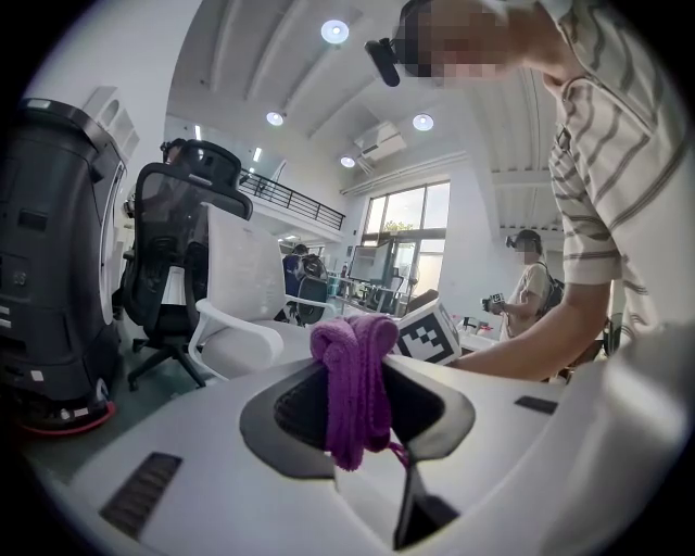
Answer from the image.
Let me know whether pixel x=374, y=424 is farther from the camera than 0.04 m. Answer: yes
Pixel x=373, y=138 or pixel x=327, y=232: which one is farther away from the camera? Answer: pixel x=327, y=232
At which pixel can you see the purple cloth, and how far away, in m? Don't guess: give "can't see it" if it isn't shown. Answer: x=352, y=381, 0.08 m
